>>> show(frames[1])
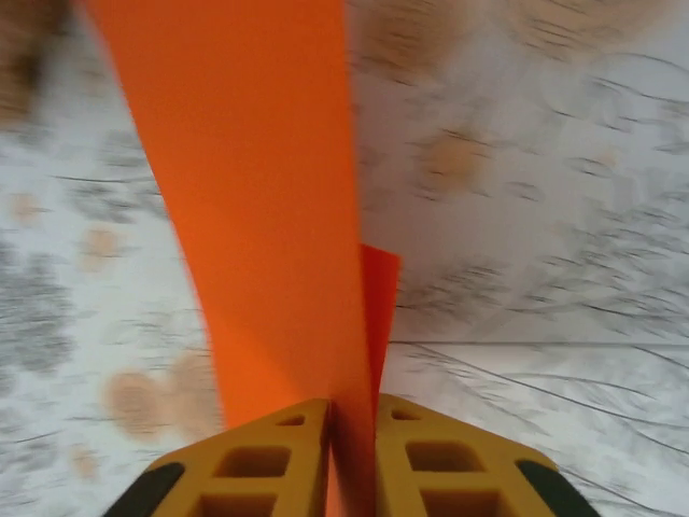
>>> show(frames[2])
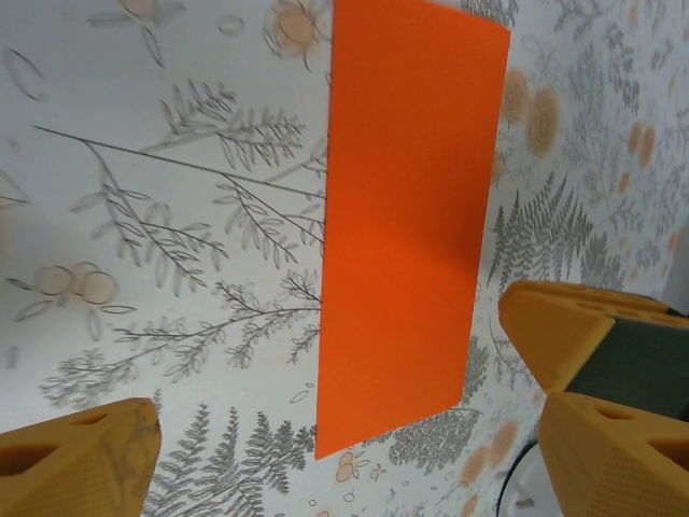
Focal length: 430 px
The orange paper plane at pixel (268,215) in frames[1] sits five inches from the camera.
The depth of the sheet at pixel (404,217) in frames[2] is eight inches.
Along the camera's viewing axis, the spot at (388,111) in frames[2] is seven inches out.
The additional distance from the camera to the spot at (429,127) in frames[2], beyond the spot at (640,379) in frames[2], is two inches.
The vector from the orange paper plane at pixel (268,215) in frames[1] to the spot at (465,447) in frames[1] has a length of three inches.
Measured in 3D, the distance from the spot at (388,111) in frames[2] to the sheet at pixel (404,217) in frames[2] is two inches.
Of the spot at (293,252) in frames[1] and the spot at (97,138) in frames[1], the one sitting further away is the spot at (97,138) in frames[1].
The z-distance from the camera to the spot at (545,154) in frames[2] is eleven inches.
